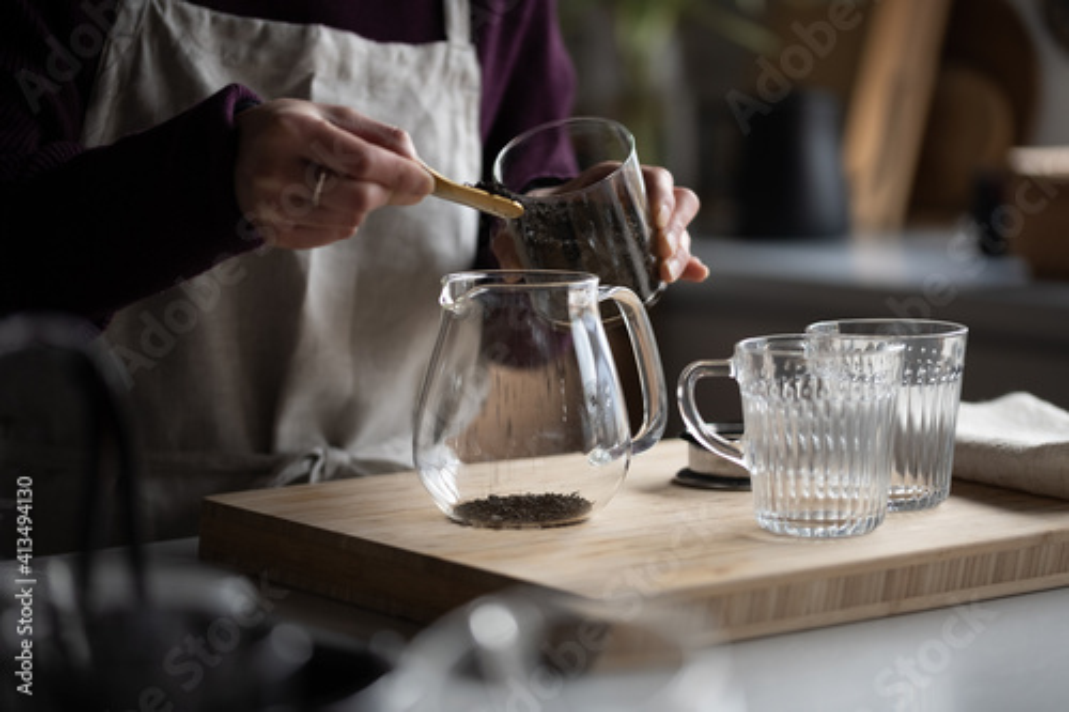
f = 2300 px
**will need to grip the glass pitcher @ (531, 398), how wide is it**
0.4 feet.

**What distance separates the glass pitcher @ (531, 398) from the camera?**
3.9 feet.

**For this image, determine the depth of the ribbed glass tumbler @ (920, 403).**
4.1 feet.

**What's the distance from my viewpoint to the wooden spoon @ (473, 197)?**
4.1 feet.

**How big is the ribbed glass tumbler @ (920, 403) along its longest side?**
0.3 feet.

